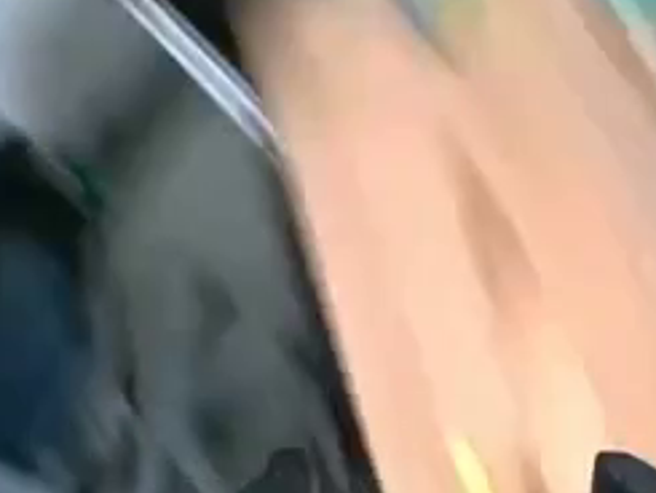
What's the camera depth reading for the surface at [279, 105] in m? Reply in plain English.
Close to 0.63 m.
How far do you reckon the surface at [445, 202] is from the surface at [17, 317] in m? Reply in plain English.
Straight line: 1.41 m.
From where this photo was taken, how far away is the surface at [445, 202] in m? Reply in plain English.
Estimated at 0.47 m.
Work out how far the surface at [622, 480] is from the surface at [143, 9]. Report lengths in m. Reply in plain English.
0.60 m or so.
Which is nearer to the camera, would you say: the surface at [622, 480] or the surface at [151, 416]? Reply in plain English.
the surface at [622, 480]
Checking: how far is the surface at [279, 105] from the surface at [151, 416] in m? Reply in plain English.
1.49 m or so.
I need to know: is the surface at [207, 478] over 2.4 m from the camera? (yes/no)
No
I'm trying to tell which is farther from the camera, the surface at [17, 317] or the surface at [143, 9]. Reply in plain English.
That would be the surface at [17, 317].
